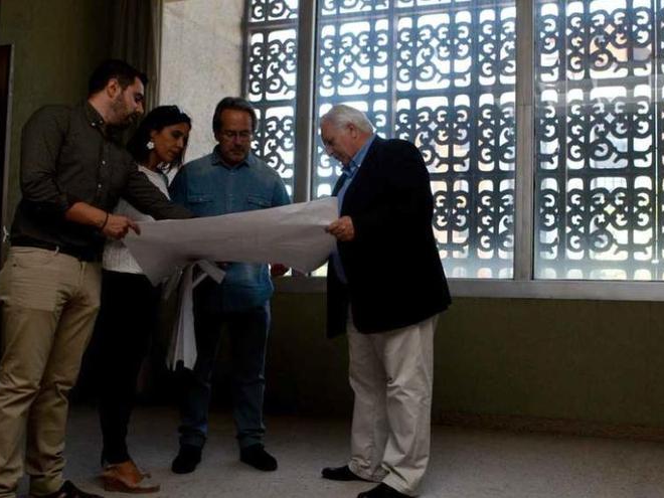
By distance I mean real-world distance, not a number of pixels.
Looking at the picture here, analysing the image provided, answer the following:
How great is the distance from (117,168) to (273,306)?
1.93 metres

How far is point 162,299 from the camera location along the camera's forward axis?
2.56 meters

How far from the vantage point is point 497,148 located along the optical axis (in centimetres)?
374

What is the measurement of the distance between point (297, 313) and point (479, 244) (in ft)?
3.42

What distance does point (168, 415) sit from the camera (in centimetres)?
392

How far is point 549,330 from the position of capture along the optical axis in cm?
357

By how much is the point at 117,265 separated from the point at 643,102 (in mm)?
2538

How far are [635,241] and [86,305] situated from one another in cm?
248

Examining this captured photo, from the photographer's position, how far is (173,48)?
449cm

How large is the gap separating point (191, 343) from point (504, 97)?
207cm

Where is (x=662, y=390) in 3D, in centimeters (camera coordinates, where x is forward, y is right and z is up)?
(337, 151, -65)

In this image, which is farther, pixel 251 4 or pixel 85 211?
pixel 251 4

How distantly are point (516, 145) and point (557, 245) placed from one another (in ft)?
1.77

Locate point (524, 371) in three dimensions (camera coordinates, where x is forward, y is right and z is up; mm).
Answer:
(3604, 936, -596)

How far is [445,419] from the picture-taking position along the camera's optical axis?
374cm

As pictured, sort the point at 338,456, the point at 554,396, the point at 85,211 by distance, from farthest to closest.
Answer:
1. the point at 554,396
2. the point at 338,456
3. the point at 85,211

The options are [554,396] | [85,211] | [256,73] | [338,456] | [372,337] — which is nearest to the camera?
[85,211]

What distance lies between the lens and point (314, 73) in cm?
415

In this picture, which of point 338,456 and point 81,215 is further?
point 338,456

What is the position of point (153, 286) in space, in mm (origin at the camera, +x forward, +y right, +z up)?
(2459, -576, -120)

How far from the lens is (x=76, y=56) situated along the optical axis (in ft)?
14.2

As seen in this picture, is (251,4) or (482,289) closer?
(482,289)

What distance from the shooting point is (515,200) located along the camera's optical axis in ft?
12.1
